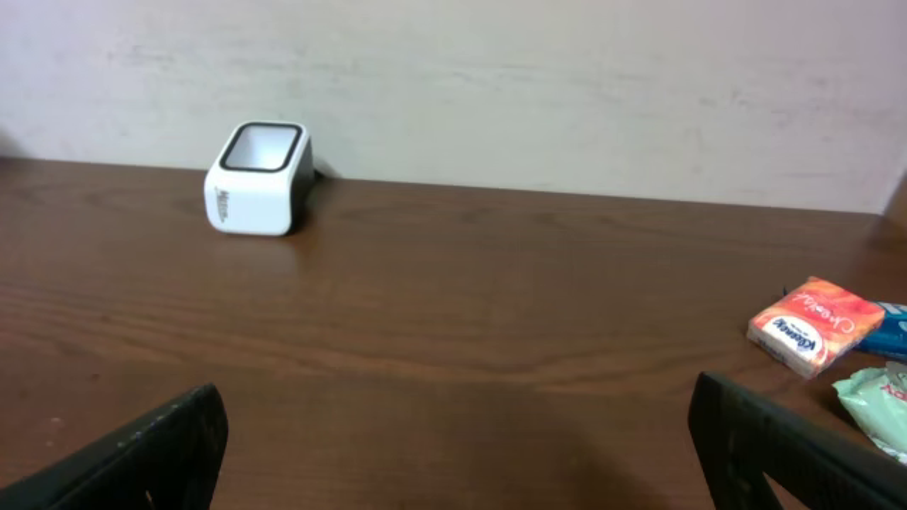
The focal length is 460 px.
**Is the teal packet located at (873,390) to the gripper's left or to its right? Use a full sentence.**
Compared with the jaws, the teal packet located at (873,390) is off to the right.

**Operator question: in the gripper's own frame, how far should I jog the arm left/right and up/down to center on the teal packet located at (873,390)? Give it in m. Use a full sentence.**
Aligning the claw with the teal packet located at (873,390) in the gripper frame takes 0.265 meters to the right and 0.126 meters down.

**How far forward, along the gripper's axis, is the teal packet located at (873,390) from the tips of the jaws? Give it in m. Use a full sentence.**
Along the tool axis, the teal packet located at (873,390) sits beyond the tool tip by 0.155 meters.

